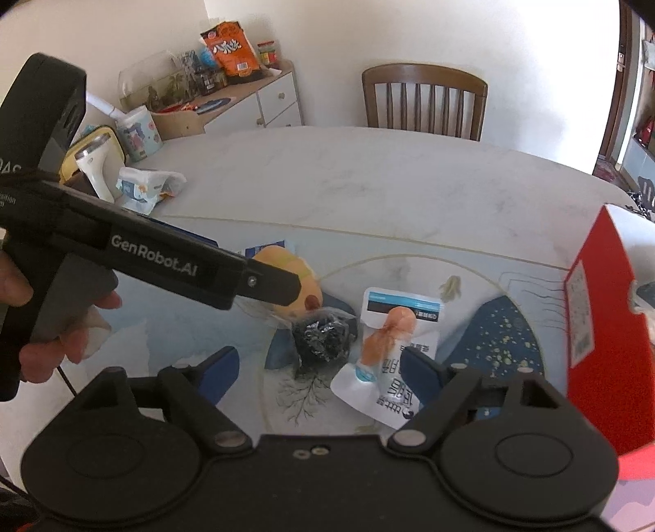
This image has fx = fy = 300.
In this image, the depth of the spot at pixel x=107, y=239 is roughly 9.2 cm.
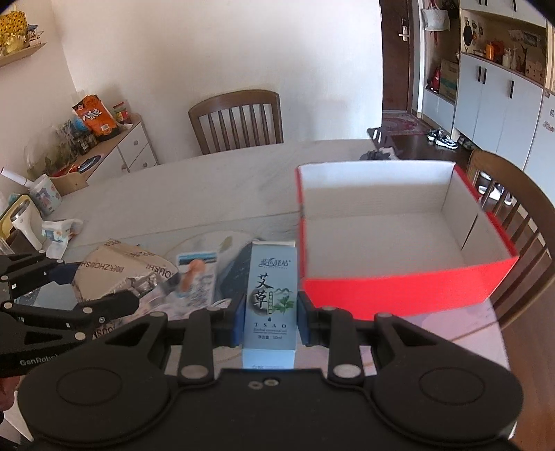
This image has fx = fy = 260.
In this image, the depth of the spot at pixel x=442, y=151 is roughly 195.4 cm.
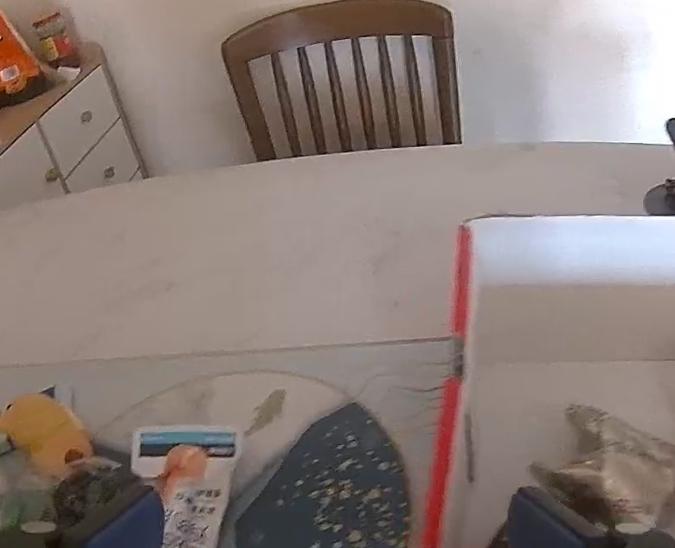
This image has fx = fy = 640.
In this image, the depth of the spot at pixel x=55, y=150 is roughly 111.8 cm.
